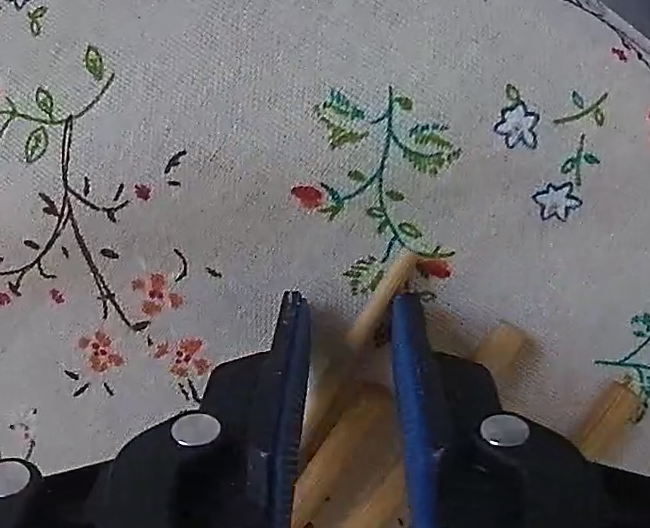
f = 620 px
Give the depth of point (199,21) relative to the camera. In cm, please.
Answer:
I'd say 11.6 centimeters.
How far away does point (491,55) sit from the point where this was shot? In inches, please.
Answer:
About 4.5 inches from the camera.
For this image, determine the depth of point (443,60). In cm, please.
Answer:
Maybe 11.5 centimeters.
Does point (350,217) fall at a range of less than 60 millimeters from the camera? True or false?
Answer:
false
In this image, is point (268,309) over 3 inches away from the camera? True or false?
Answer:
true
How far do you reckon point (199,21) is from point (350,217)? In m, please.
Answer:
Roughly 0.050 meters in a straight line.
